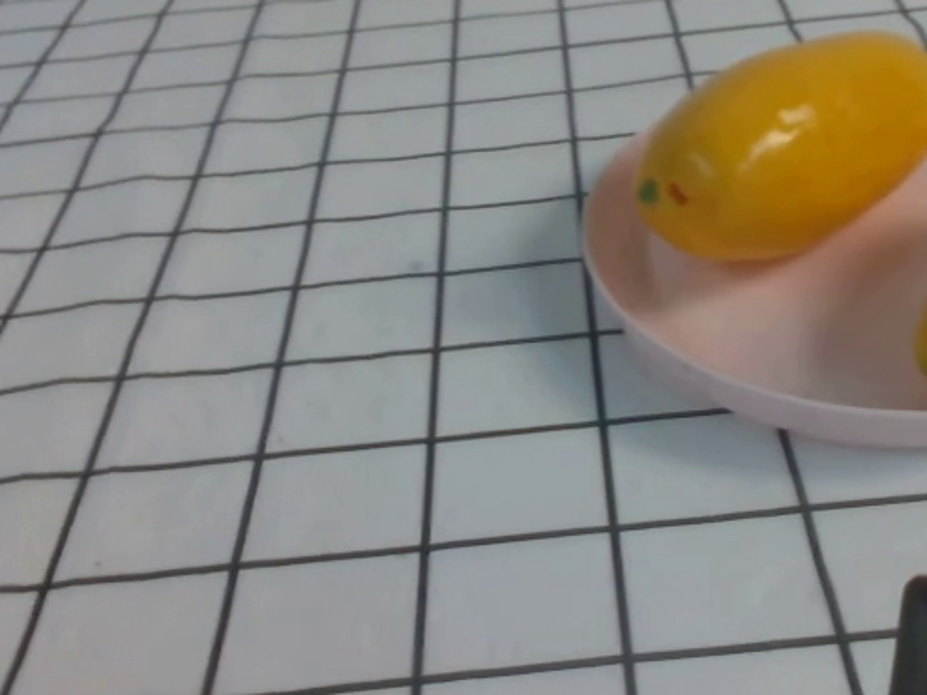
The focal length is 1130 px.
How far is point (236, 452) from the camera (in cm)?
32.3
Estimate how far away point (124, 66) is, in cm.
52.9
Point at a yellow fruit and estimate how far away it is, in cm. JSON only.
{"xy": [798, 135], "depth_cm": 31.3}
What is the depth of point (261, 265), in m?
0.393
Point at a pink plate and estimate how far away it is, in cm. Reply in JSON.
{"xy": [798, 345], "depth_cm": 32.9}
